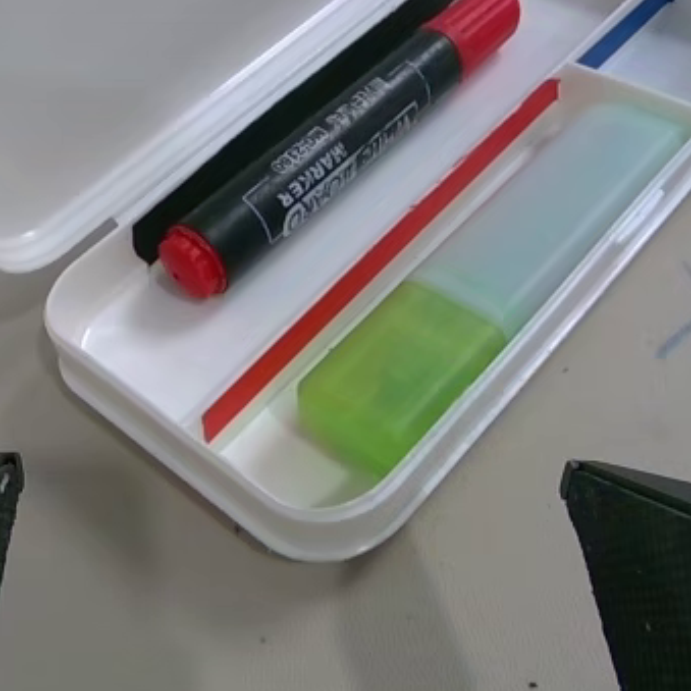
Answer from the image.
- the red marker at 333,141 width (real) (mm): 17
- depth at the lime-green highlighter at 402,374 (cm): 15.8
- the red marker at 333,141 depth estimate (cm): 18.5
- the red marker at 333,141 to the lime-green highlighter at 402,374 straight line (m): 0.063
